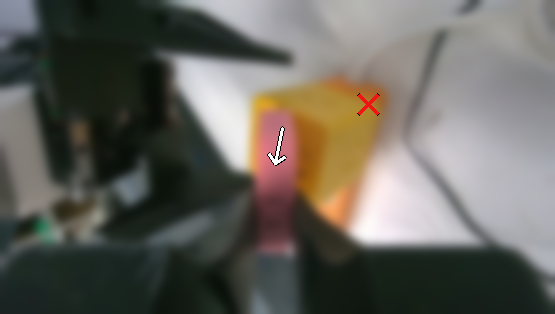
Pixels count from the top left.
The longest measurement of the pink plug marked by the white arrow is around 7 centimeters.
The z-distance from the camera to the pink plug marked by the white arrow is 12 centimeters.
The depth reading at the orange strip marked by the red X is 18 centimeters.
